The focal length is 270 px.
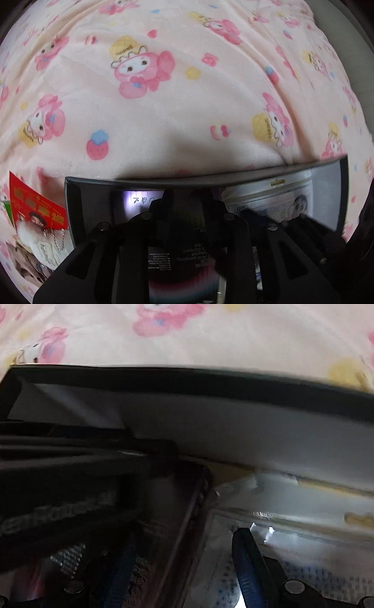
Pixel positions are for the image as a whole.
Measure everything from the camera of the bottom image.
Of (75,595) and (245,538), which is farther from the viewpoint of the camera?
(245,538)

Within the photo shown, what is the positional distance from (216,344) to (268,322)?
4.1 centimetres

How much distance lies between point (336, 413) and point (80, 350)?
232mm

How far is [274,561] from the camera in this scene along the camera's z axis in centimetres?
8.8

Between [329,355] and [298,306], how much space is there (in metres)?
0.05

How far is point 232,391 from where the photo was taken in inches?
3.26

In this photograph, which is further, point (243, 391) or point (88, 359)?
point (88, 359)

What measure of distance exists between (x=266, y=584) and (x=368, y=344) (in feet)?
0.53

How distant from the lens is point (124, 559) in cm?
9.3

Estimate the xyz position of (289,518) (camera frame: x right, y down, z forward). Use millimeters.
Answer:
(50, 30, 125)

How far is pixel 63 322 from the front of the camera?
0.26m

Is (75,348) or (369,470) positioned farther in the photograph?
(75,348)

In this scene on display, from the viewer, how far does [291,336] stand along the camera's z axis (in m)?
0.16

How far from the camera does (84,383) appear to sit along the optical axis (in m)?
0.11

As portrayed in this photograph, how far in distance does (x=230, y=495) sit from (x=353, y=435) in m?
0.07

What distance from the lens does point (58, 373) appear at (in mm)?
110

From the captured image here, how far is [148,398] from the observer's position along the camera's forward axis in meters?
0.10

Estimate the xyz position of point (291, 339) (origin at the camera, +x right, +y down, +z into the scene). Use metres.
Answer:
(0.069, -0.076, 0.159)

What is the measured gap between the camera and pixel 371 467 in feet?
0.30

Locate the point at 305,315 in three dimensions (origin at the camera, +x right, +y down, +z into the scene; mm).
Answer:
(83, -100, 162)

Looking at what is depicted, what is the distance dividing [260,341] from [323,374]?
4.8 centimetres

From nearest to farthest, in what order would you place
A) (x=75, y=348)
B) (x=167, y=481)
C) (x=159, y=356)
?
(x=167, y=481), (x=159, y=356), (x=75, y=348)

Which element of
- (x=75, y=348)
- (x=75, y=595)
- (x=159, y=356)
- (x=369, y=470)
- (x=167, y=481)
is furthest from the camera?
(x=75, y=348)
